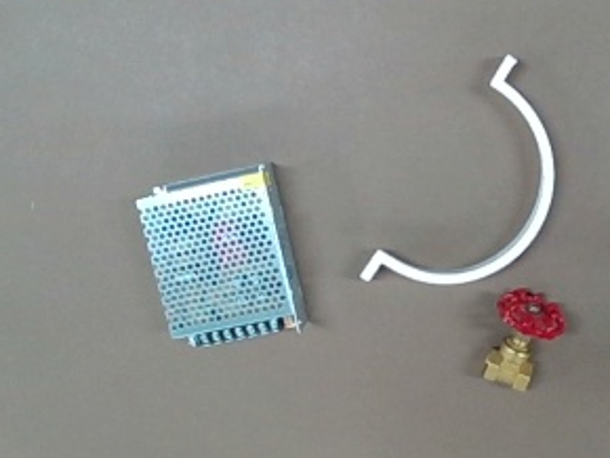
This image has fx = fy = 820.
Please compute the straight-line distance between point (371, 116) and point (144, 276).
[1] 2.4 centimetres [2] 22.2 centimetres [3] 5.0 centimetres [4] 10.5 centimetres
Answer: [2]
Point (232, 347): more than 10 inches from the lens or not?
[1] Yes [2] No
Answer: [1]
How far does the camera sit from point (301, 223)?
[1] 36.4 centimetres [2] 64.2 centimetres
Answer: [2]
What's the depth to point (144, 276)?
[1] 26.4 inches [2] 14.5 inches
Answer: [1]
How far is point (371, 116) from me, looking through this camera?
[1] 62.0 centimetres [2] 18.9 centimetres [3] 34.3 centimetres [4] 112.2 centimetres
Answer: [1]
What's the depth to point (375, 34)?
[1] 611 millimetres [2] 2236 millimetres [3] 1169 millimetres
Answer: [1]
